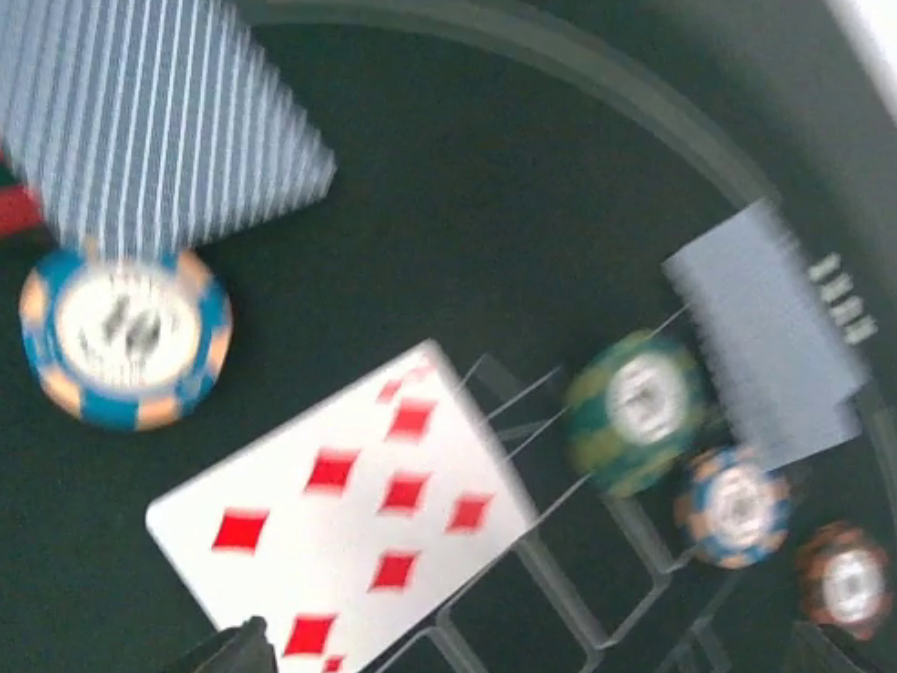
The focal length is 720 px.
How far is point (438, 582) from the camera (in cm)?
19.6
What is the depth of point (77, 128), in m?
0.161
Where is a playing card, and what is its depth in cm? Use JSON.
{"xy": [345, 522], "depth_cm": 18.5}
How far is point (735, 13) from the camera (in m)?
0.302
